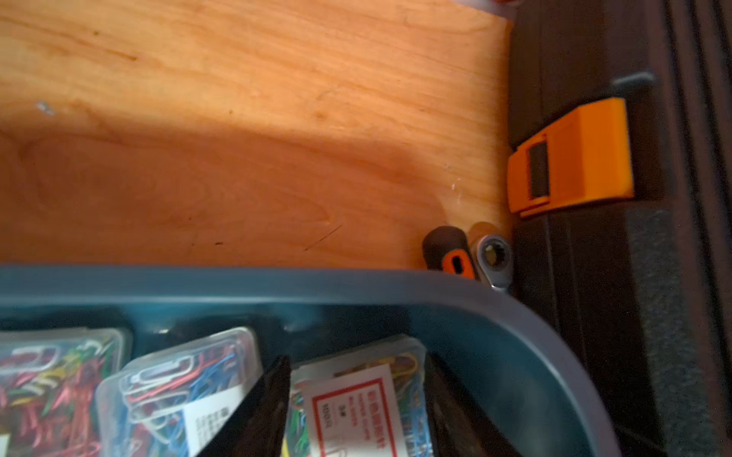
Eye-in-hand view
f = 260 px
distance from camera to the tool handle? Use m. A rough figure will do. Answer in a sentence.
The camera sees the tool handle at a depth of 0.13 metres.
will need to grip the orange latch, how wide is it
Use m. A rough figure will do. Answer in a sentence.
The width of the orange latch is 0.04 metres.
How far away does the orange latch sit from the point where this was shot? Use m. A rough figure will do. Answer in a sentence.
The orange latch has a depth from the camera of 0.10 metres.
